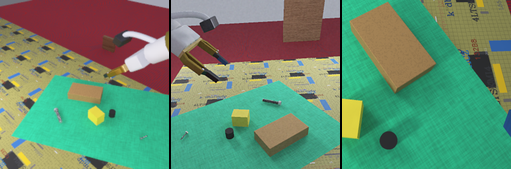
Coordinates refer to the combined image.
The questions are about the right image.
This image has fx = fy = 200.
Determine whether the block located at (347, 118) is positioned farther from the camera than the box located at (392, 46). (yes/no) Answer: no
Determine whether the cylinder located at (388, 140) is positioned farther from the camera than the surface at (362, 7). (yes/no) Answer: no
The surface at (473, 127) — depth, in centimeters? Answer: 35.1cm
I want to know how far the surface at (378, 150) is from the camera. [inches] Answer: 11.8in
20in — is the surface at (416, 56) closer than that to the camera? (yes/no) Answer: yes
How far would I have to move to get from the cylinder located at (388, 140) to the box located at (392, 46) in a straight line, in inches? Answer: 5.9in
